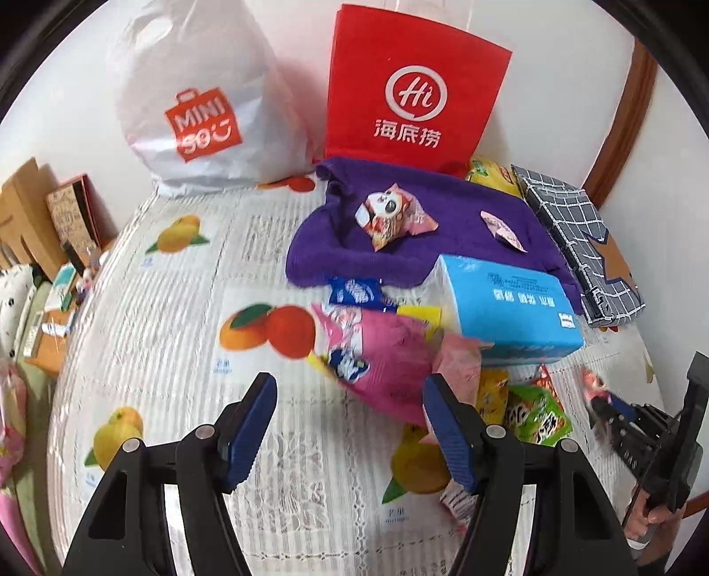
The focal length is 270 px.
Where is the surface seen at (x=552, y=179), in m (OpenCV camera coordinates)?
(0.437, -0.276, 0.417)

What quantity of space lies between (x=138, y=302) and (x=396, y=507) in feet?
0.961

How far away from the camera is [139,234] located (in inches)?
10.60

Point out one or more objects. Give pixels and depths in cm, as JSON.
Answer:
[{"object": "panda-print packet", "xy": [385, 212], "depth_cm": 25.8}, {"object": "white Miniso bag", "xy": [200, 102], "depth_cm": 21.2}, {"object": "pink snack bag", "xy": [380, 354], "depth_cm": 16.2}]

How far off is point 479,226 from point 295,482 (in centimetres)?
38.2

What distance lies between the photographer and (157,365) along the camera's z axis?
7.34 inches

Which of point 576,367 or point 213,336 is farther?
point 576,367

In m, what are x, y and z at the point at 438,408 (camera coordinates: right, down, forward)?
(0.033, 0.038, 0.094)

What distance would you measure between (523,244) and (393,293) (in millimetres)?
248

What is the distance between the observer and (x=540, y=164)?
17.94 inches

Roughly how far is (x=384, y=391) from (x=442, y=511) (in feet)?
0.356

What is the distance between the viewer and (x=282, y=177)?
13.91 inches

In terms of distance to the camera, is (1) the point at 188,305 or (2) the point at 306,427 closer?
(2) the point at 306,427

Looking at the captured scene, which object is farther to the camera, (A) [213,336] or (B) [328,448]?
(A) [213,336]

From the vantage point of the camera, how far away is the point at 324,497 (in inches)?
5.95

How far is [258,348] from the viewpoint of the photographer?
8.33 inches

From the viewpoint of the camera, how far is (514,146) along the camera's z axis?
1.412ft

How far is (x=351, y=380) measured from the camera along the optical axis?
16.7 cm
